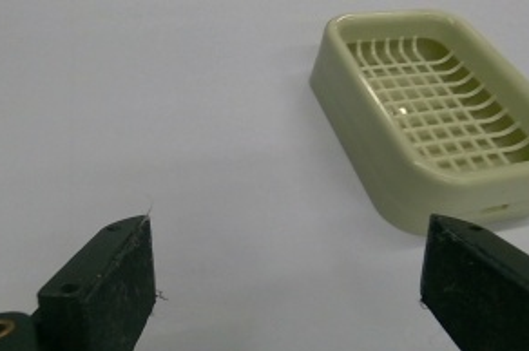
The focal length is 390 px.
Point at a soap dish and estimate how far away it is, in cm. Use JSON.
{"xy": [462, 145], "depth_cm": 18.6}
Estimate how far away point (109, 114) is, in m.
0.200
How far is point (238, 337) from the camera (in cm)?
13.9
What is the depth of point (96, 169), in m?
0.179
